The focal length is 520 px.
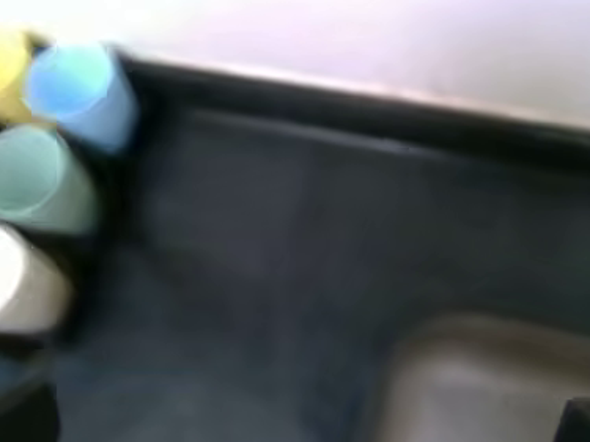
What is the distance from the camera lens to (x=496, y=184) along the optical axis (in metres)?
0.437

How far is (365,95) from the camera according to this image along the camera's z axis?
437 millimetres

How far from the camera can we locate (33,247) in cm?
39.8

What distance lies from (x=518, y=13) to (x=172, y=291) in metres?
0.334

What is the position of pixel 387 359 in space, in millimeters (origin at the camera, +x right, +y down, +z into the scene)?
(72, 108, 396)

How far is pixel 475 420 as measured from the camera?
1.235ft

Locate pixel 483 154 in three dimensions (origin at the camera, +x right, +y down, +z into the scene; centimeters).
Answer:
(16.3, -5.7, 44.4)

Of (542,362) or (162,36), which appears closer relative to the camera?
(542,362)

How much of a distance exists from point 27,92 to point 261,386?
0.304 metres

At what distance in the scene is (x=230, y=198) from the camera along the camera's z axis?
0.461 meters

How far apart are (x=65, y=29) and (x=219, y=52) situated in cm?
15.0

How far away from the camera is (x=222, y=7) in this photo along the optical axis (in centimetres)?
40.6

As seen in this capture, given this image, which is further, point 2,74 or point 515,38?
point 2,74

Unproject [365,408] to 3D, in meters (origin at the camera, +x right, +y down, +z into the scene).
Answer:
(0.054, 0.142, 0.384)

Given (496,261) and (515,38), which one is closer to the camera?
(515,38)

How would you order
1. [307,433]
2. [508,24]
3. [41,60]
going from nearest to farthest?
[508,24] < [307,433] < [41,60]

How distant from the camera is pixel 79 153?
0.447 meters

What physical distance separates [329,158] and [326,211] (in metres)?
0.052

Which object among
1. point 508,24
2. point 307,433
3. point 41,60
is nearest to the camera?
point 508,24

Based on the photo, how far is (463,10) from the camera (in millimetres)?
348

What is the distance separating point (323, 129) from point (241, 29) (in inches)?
4.47

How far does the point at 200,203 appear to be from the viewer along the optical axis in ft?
1.519

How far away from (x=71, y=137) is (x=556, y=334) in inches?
16.51
